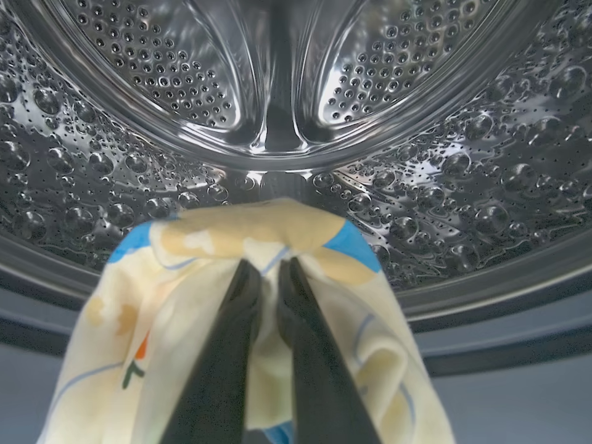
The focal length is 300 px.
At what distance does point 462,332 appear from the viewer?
0.16 metres

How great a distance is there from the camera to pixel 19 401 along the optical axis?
0.12 metres

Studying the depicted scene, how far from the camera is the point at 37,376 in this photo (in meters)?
0.13

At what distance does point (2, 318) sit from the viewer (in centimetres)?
12.5

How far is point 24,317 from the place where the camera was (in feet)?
0.44

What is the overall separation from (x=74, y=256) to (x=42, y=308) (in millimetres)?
43

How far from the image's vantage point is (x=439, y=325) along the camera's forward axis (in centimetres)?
16.4

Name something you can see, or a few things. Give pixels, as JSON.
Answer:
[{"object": "cream-yellow garment", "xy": [195, 308]}]

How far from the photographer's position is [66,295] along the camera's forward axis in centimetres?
15.7

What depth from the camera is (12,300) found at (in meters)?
0.13

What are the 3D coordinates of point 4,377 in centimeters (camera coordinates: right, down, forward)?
(-12.8, 6.9, 11.7)

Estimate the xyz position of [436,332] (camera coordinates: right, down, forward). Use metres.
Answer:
(0.072, 0.057, 0.163)
